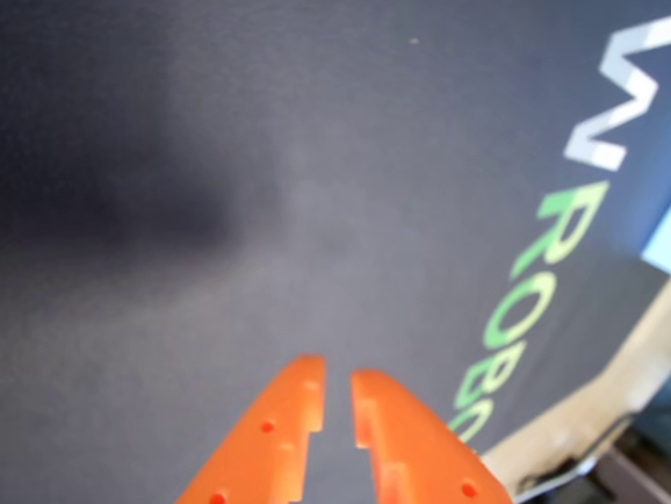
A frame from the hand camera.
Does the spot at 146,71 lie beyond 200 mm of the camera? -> No.
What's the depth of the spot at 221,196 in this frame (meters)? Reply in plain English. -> The spot at 221,196 has a depth from the camera of 0.111 m.
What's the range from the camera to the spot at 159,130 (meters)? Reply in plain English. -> Looking through the camera, the spot at 159,130 is about 0.092 m away.
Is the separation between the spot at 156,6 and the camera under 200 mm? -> Yes.
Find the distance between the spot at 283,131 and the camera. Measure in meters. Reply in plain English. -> Relative to the camera, the spot at 283,131 sits at a depth of 0.113 m.
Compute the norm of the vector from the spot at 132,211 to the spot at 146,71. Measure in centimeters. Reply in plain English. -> The straight-line distance between the spot at 132,211 and the spot at 146,71 is 4.6 cm.
